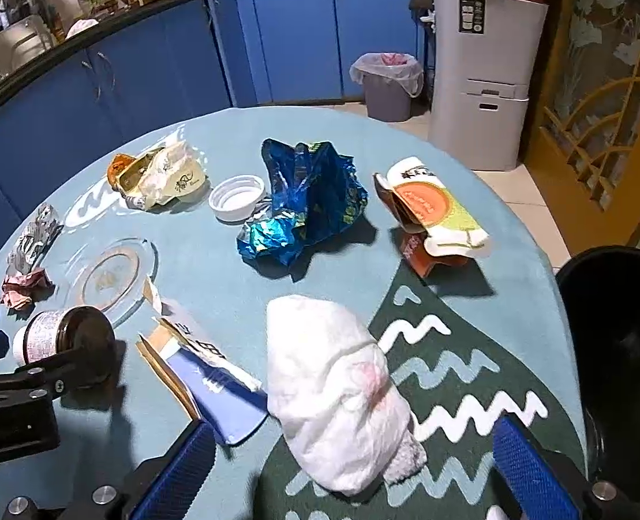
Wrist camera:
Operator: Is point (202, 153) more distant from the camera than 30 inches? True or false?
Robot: False
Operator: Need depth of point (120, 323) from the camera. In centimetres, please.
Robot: About 19.3 centimetres
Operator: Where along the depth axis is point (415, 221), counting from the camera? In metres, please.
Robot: About 0.171 metres
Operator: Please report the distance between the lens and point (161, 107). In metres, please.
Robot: About 0.945 metres
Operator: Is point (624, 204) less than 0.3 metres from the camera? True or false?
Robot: False
